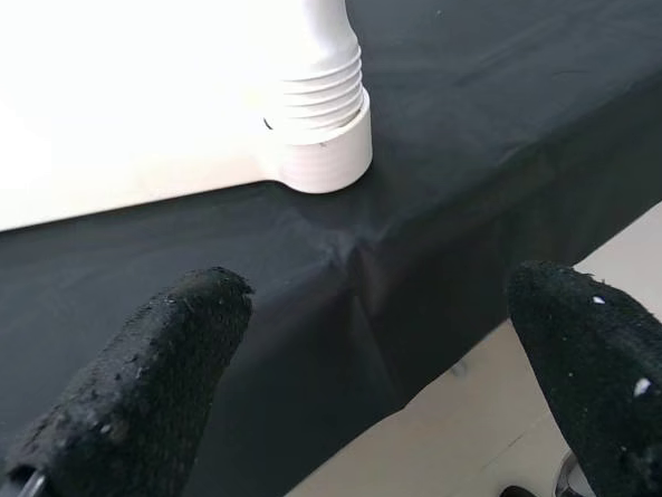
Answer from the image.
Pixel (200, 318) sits 8.2 cm from the camera.
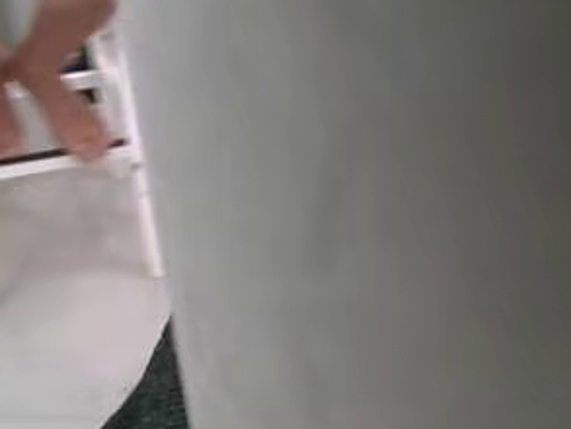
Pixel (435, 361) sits 5.5 cm from the camera.
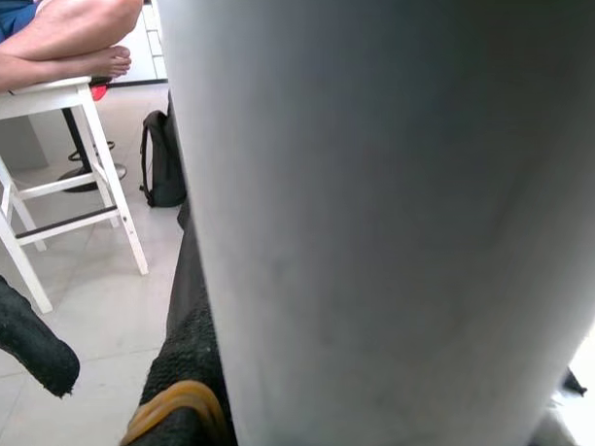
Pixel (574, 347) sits 6.2 cm from the camera.
